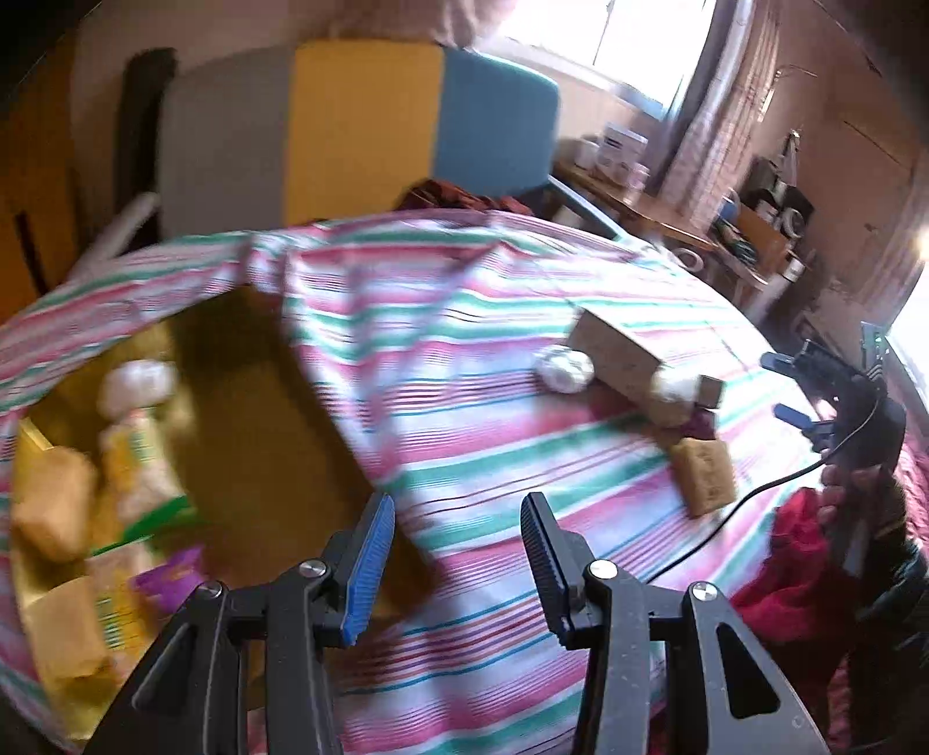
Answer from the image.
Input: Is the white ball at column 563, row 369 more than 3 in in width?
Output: No
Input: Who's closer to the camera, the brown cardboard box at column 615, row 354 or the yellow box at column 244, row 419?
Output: It looks like the yellow box is nearer.
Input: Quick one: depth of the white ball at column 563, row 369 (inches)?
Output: Roughly 11.6 in from the viewpoint.
